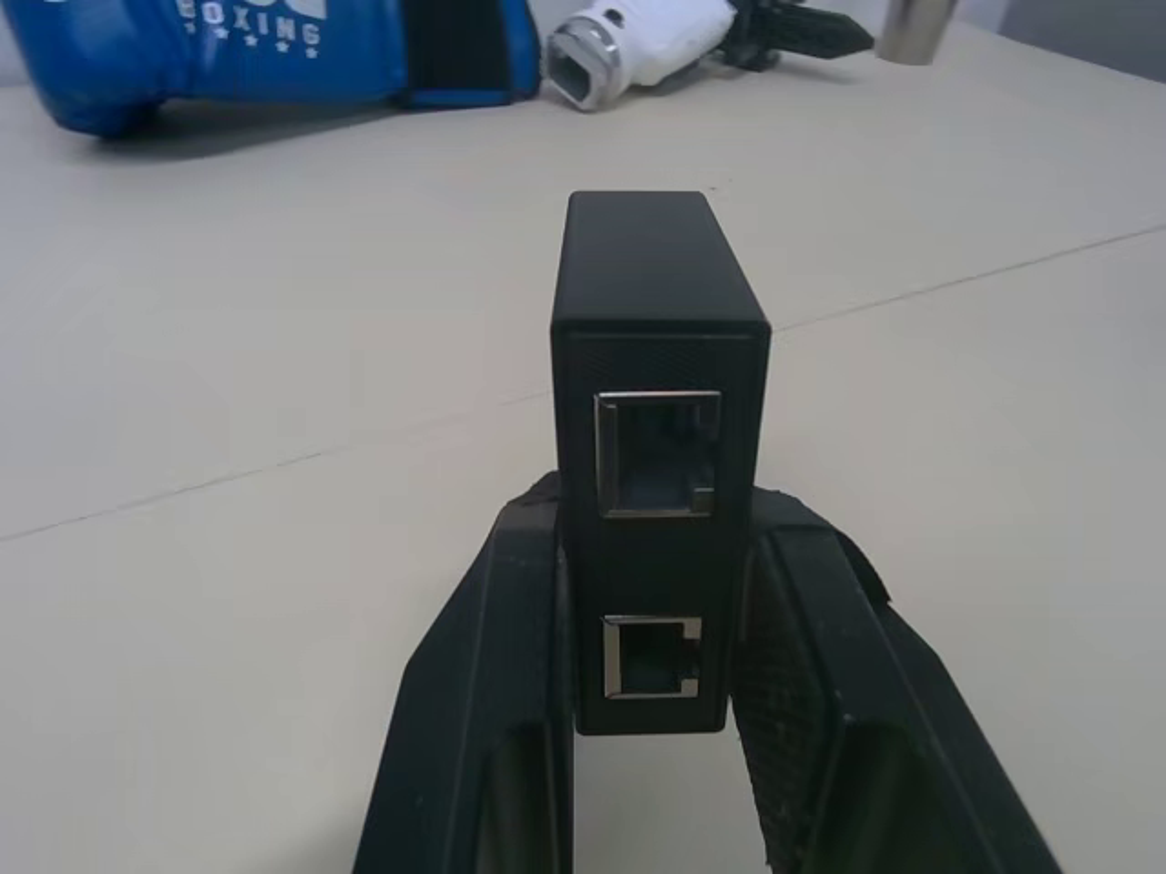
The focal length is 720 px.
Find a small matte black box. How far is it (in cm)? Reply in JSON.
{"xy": [658, 326], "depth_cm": 6.6}
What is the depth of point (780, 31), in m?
0.523
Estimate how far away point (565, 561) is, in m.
0.076
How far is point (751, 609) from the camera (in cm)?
7.5
